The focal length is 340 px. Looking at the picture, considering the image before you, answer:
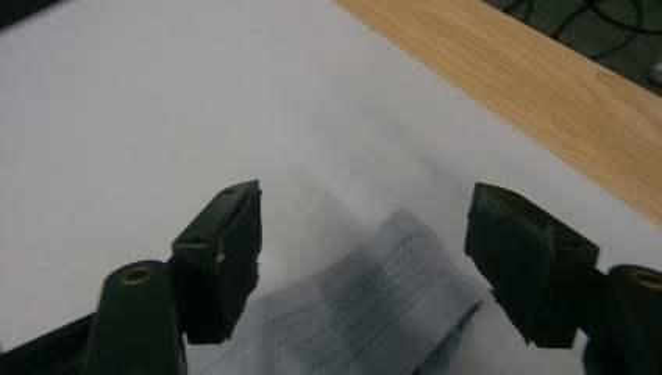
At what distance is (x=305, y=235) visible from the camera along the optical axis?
0.17 m

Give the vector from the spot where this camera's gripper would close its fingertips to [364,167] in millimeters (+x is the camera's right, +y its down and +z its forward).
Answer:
(9, -17, 67)

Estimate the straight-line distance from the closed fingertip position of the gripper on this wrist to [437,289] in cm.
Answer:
5.4

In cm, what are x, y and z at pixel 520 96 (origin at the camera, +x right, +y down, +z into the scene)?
(12.1, -5.8, 21.4)

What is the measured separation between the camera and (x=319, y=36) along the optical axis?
0.740ft

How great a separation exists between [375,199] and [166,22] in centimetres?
20.4

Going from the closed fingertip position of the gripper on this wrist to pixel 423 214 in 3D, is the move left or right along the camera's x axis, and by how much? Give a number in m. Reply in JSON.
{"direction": "right", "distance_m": 0.037}

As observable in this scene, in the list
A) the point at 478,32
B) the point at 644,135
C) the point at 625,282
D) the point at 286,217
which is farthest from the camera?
the point at 478,32

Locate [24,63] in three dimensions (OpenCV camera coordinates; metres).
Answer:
(-0.215, -0.087, 0.237)

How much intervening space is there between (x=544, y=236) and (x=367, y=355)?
0.08m

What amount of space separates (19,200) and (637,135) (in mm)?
354

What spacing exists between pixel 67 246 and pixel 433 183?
190 mm

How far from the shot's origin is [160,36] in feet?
0.78

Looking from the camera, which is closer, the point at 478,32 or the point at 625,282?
the point at 625,282

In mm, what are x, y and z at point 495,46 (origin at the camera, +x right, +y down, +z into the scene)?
(115, -98, 235)

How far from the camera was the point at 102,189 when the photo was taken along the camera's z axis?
0.611 ft

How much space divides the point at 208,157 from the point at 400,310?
130mm

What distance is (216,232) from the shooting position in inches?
2.81

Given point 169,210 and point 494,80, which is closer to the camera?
point 169,210

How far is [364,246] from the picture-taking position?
0.16 m

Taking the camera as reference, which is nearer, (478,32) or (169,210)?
(169,210)

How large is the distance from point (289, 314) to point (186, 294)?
0.253 feet

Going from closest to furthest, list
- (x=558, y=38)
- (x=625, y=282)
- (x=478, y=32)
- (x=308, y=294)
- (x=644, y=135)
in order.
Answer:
(x=625, y=282), (x=308, y=294), (x=644, y=135), (x=478, y=32), (x=558, y=38)

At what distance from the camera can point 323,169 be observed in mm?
181

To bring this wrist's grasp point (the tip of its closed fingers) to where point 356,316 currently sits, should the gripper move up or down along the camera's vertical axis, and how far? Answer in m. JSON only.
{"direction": "down", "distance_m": 0.044}

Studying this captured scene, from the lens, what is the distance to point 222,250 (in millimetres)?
72

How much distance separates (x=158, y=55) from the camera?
0.756ft
